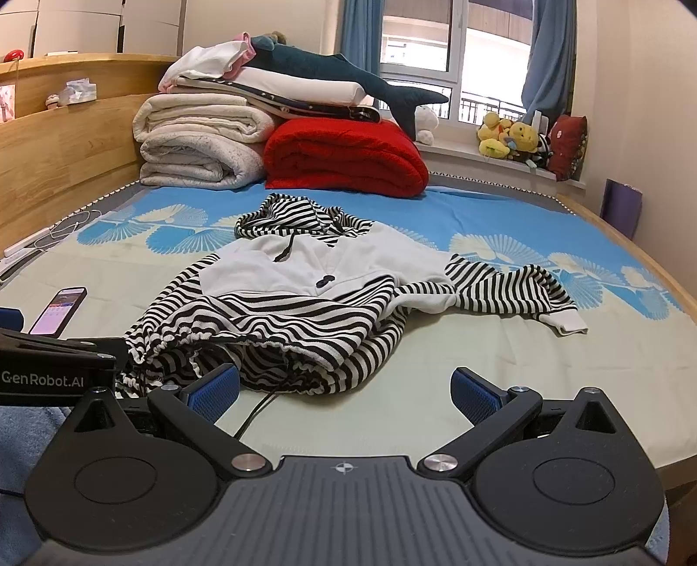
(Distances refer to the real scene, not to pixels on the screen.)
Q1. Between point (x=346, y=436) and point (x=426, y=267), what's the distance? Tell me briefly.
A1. That's roughly 0.384 m.

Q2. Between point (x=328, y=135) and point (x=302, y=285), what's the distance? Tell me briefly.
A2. That's roughly 0.703 m.

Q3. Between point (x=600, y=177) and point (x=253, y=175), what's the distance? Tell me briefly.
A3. That's roughly 1.727 m.

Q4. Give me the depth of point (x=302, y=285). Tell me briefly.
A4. Maybe 0.525 m.

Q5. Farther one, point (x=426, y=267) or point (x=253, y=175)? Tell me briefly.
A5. Point (x=253, y=175) is the farther one.

